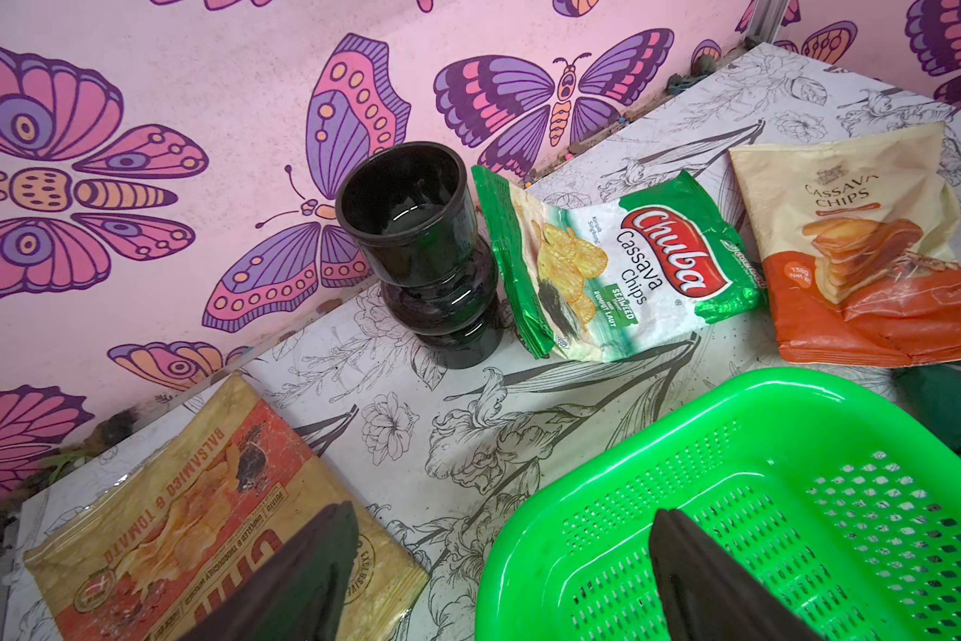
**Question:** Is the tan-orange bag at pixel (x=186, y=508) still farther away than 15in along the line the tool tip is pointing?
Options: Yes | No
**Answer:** No

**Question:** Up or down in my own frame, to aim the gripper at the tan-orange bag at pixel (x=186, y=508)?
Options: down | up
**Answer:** down

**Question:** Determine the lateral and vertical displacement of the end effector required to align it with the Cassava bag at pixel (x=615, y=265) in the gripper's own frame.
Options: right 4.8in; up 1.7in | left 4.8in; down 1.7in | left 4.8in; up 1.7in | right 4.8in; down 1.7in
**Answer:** right 4.8in; down 1.7in

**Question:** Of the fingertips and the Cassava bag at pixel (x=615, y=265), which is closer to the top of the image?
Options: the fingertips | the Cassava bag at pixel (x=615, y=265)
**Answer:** the Cassava bag at pixel (x=615, y=265)

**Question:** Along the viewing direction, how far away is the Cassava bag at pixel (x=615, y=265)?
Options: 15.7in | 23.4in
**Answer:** 15.7in

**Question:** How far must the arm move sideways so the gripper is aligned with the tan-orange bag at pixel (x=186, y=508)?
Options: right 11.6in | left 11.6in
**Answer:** left 11.6in

